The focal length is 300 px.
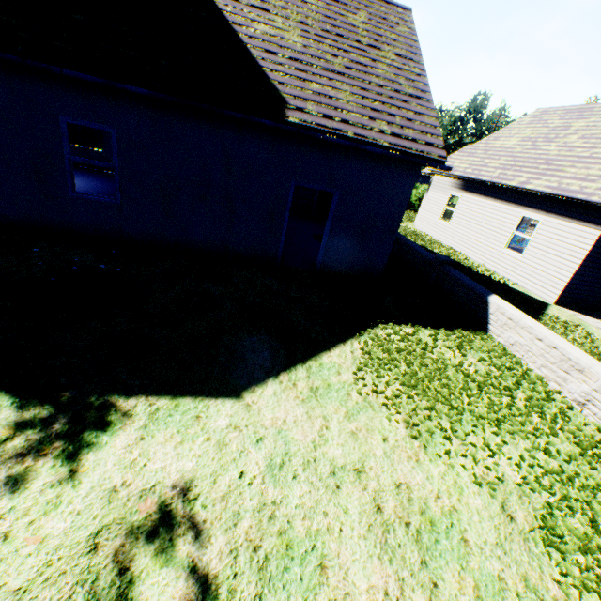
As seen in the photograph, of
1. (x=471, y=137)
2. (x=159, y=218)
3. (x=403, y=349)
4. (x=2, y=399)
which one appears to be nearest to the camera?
(x=2, y=399)

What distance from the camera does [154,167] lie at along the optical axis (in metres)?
6.80

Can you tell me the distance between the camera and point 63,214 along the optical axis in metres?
6.96

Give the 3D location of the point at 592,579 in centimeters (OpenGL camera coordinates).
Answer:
(274, -263, -283)

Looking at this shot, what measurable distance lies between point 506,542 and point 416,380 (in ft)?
7.31

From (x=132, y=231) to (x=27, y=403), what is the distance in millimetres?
5128

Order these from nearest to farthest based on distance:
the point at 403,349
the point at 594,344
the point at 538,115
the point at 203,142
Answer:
1. the point at 403,349
2. the point at 203,142
3. the point at 594,344
4. the point at 538,115

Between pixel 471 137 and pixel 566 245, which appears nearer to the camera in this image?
pixel 566 245

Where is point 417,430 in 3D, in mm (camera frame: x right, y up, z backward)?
(1571, -1748, -4039)

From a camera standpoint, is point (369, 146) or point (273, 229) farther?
point (273, 229)

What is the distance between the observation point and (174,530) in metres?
2.52

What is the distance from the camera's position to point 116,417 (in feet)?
10.9

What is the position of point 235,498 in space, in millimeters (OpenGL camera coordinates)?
(-618, -1871, -2844)

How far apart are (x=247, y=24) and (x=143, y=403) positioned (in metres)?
8.96

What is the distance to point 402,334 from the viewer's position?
20.8 ft

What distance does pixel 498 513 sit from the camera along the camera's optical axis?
10.7 feet

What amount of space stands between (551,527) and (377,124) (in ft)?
26.0

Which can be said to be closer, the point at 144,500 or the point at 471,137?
the point at 144,500

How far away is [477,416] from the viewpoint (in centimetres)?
447

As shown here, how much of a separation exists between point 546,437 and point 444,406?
5.12 feet

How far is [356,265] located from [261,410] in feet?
19.4

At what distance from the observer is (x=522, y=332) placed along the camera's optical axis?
253 inches

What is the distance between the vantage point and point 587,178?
10.6m
